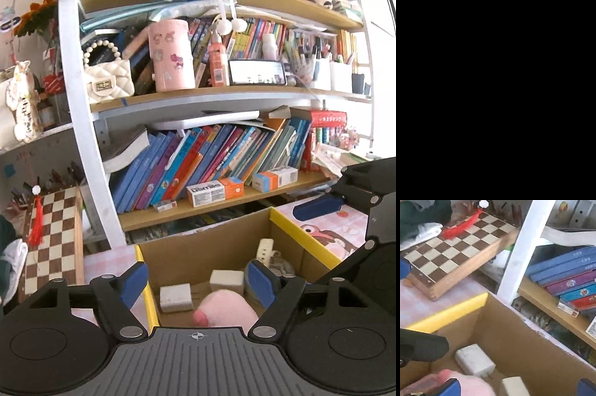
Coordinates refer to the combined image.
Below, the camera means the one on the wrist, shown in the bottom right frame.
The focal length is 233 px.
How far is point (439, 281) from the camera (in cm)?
43.5
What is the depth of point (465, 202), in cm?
74.5
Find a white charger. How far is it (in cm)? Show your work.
Pixel: (475, 360)
Edges: (461, 348), (487, 376)
Apparent size = sqrt((487 - 461)**2 + (376 - 348)**2) = 38 px
Physical size ~ 6.0 cm
Depth = focal length * physical size / apparent size = 233 * 6.0 / 38 = 36.8 cm
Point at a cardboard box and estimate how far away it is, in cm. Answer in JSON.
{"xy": [547, 356], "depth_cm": 31.8}
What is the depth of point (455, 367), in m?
0.360
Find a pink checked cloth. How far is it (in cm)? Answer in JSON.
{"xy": [401, 303], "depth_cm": 42.2}
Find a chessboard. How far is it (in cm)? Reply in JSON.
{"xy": [460, 244], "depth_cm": 49.2}
